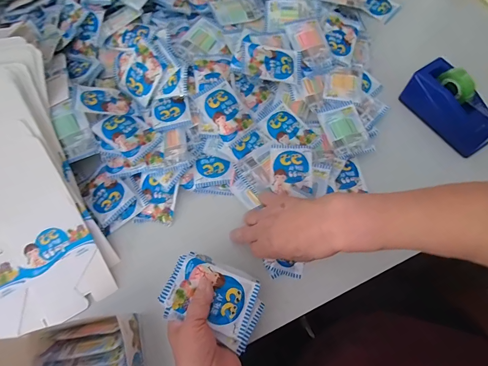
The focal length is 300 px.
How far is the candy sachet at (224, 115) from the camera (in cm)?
48.6
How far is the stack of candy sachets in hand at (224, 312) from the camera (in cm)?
36.3
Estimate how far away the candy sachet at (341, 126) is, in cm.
49.1
